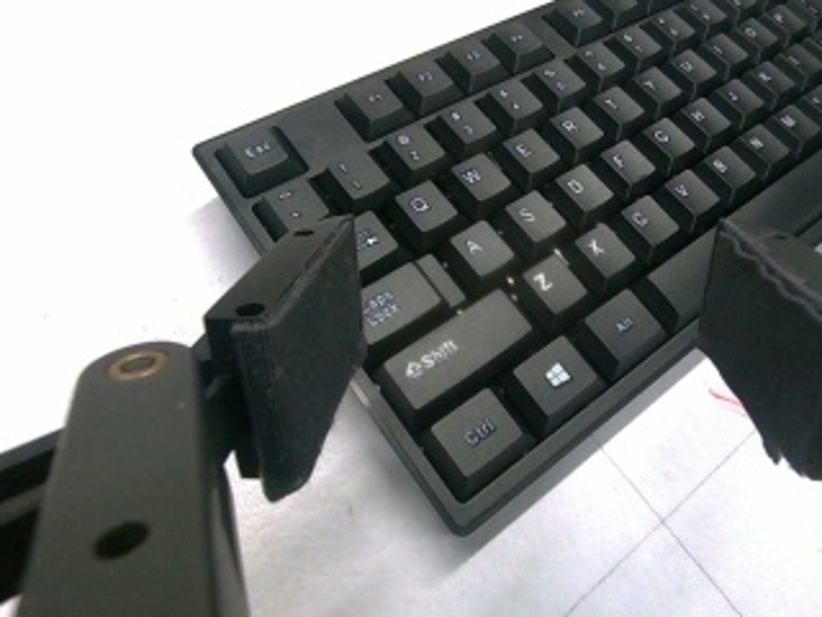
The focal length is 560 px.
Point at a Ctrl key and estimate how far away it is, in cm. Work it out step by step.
Pixel: (473, 443)
Endpoints: (439, 471), (509, 415)
Apparent size = √((509 − 439)² + (471 − 415)²) = 90 px
Physical size ≈ 2.0 cm
Depth = focal length × physical size ÷ apparent size = 560 × 2.0 ÷ 90 = 12.4 cm
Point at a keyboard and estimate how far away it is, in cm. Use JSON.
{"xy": [538, 158], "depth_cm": 16.4}
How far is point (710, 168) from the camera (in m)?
0.173
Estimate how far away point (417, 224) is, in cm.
14.7
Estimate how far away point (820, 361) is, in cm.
7.8
